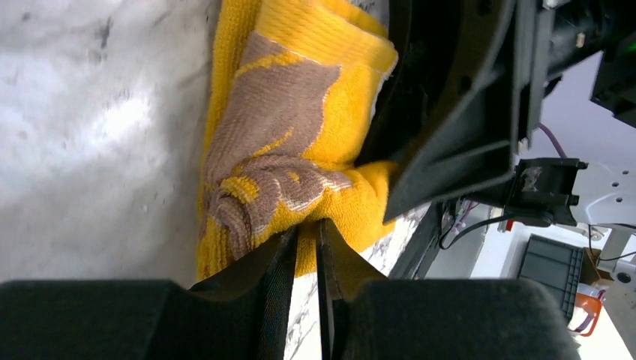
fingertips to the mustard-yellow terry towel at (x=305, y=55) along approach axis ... 3.3 centimeters
